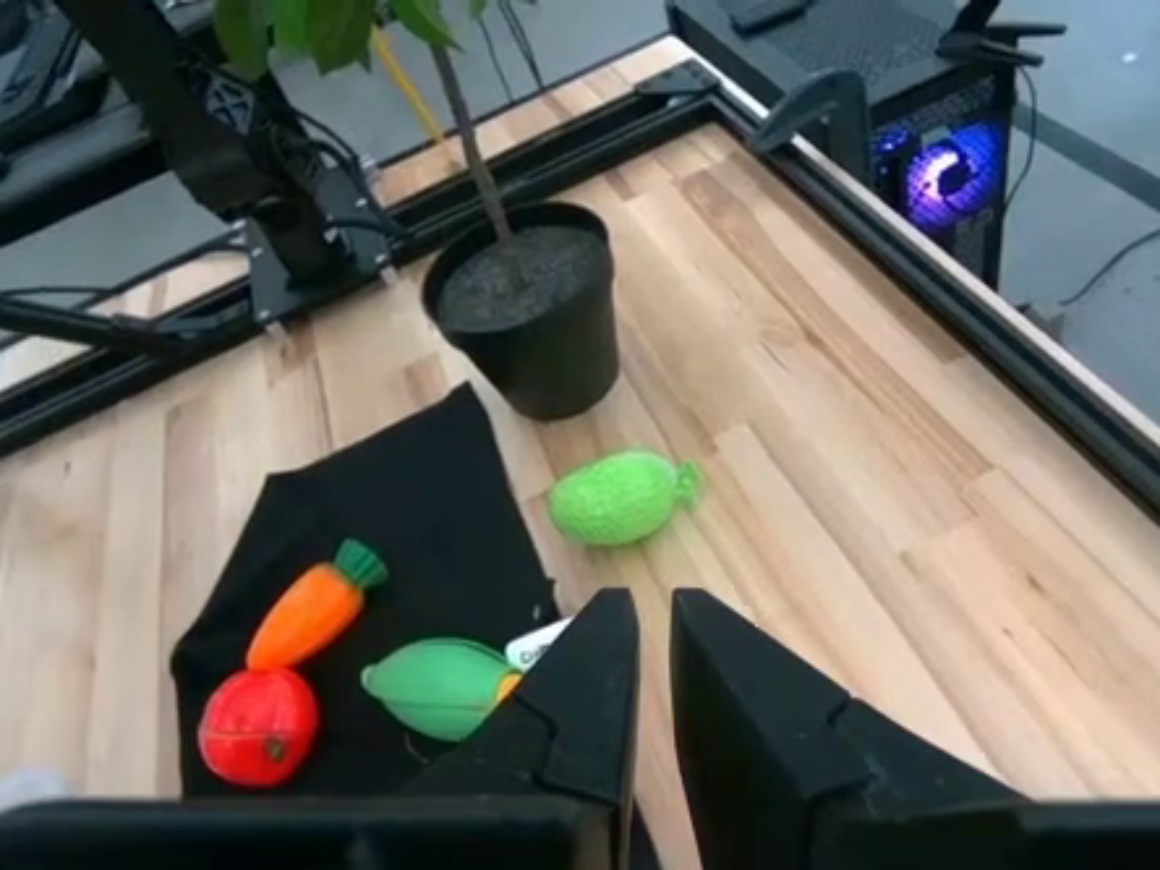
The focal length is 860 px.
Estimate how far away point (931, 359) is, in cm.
50.3
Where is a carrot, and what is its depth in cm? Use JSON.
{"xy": [314, 607], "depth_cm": 47.5}
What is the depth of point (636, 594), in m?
0.459
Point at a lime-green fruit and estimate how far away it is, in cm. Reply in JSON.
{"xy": [620, 497], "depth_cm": 45.4}
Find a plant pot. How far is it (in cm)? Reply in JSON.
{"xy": [529, 312], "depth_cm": 48.6}
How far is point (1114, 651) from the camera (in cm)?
37.0
